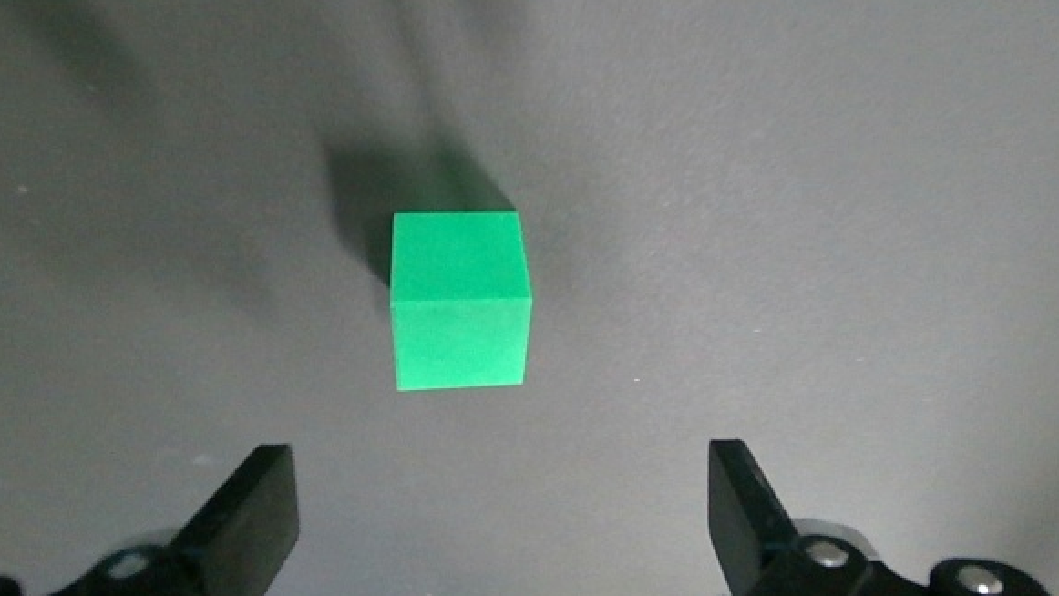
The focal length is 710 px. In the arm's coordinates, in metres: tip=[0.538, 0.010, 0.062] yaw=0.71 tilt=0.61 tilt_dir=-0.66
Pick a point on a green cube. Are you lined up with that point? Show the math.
Green cube: at (462, 299)
Going straight down, the gripper lands at: (491, 369)
Error right in the picture ≈ -0.006 m
Error up in the picture ≈ 0.027 m
Picture right, in the arm's axes = (cos(yaw), sin(yaw)) = (cos(0.71), sin(0.71)) = (0.758, 0.652)
Picture up, in the arm's axes = (-sin(yaw), cos(yaw)) = (-0.652, 0.758)
Move = error right × picture right + error up × picture up = -0.006 × (0.758, 0.652) + 0.027 × (-0.652, 0.758) = (-0.022, 0.017) m
New position = tip + move = (0.538, 0.010) + (-0.022, 0.017) = (0.516, 0.027) m
Length of the move = √((-0.022)² + 0.017²) = 0.028 m
Lined up (within 0.02 m)? 0.028 ≥ 0.02, so no
